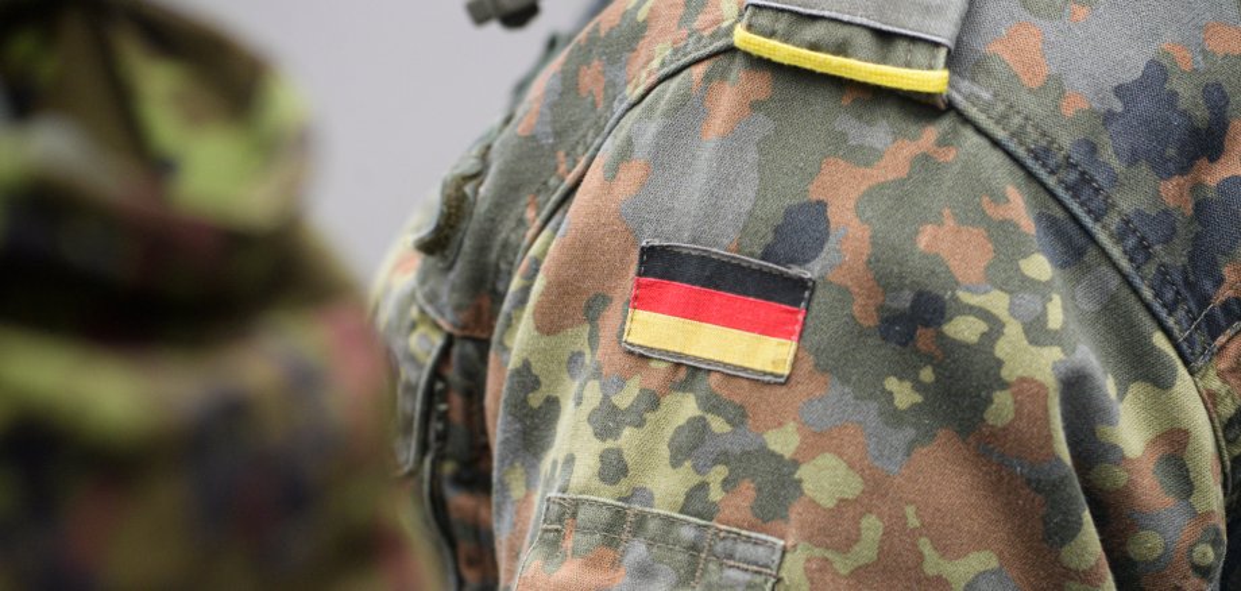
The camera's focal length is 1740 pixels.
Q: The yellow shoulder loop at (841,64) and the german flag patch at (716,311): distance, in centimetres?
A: 7.5cm.
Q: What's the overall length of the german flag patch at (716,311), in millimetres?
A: 47mm.
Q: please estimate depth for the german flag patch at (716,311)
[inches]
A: 18.9in.
